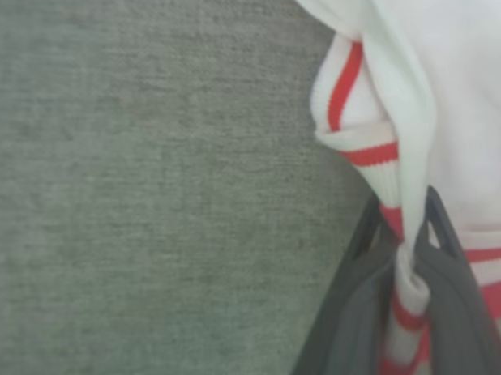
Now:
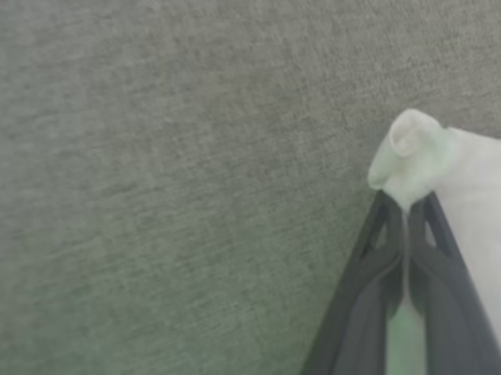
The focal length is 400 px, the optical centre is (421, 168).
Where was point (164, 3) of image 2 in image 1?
out of view
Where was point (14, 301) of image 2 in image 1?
out of view
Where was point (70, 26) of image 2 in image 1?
out of view
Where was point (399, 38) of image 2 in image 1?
out of view
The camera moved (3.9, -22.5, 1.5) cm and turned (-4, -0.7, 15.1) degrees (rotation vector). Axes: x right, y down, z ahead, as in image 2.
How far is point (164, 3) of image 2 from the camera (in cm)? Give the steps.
Same point in image 1: out of view, so can't triangulate
Estimated depth ≈ 10.9 cm
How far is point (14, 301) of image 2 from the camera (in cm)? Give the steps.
Same point in image 1: out of view, so can't triangulate
Estimated depth ≈ 9.3 cm
